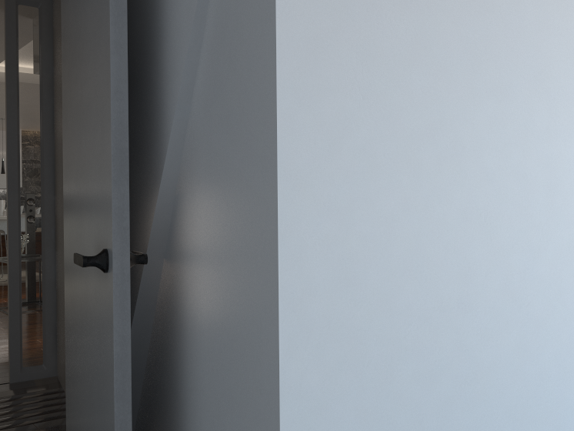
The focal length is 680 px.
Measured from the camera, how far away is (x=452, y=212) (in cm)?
136

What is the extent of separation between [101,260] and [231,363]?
48 centimetres

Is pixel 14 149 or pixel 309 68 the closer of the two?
pixel 309 68

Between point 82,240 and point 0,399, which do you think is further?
point 0,399

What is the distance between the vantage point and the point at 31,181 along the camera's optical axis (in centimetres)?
456

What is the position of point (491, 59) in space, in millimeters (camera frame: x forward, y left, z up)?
(1401, -434, 331)

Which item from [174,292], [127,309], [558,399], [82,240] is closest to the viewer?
[558,399]

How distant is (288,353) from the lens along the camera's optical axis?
1.20 meters

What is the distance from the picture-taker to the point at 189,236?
1.71 meters

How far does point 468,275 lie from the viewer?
1.38m

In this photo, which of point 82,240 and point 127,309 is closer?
point 127,309

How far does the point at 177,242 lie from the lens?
1.82m

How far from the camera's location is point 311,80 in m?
1.22

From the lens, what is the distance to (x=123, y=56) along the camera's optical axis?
1.67 meters

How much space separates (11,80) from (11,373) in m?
1.85

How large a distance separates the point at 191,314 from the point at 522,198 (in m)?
0.84

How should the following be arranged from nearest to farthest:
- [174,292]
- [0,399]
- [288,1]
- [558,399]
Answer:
[288,1] → [558,399] → [174,292] → [0,399]

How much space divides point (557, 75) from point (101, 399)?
1397mm

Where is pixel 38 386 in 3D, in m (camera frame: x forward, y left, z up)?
(4.37, 1.53, -1.06)

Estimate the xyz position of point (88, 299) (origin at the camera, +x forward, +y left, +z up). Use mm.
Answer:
(2011, 564, -241)

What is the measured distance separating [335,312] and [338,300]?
0.07 ft

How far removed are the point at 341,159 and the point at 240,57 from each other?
305mm

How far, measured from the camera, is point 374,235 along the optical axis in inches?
50.3
